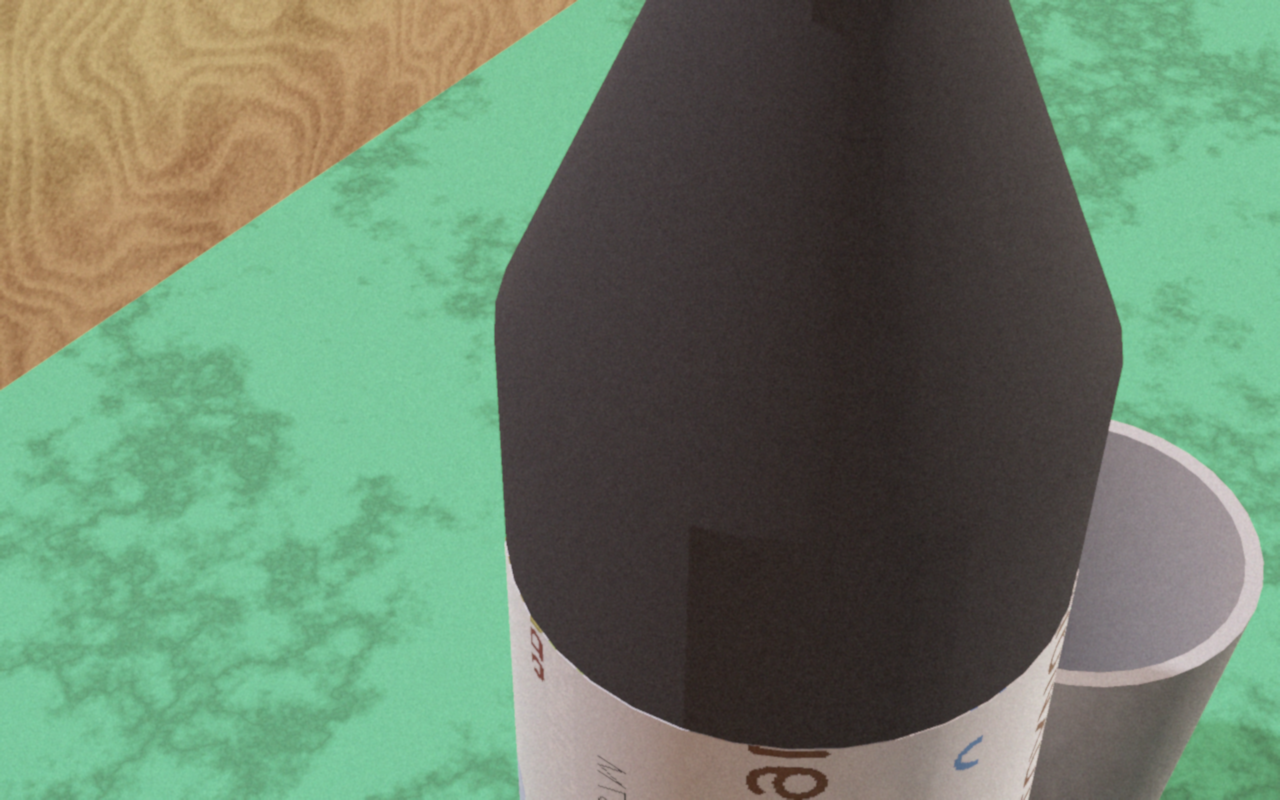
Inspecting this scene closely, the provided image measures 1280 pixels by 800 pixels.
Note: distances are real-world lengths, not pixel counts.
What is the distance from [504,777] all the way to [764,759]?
0.19 meters

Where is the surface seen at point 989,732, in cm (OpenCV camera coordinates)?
(4.4, 4.2, 25.4)

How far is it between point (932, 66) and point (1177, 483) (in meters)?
0.18

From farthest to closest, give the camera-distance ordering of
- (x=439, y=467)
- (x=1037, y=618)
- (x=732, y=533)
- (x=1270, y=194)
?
(x=1270, y=194)
(x=439, y=467)
(x=1037, y=618)
(x=732, y=533)

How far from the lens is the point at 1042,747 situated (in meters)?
0.34

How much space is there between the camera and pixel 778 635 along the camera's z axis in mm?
230

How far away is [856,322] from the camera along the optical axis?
211 millimetres

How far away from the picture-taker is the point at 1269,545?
1.557 feet

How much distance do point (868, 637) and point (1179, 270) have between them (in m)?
0.35

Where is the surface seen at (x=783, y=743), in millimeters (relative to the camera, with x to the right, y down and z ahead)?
(17, 41, 243)

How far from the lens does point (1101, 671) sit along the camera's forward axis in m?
0.40

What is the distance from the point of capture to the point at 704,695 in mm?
240

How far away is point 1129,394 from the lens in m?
0.51

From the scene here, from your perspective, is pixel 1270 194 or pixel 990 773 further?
pixel 1270 194

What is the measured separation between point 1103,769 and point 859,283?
16.8 centimetres

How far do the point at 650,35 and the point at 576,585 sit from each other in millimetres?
67

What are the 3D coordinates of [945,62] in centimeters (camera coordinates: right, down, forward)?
(3.1, -3.4, 20.5)

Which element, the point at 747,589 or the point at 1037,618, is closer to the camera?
the point at 747,589

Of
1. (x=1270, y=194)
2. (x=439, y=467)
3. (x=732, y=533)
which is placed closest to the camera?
(x=732, y=533)

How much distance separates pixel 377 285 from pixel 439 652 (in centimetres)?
13.0

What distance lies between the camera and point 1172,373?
1.702 ft

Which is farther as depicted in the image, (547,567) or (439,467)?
(439,467)

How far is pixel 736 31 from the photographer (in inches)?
8.05
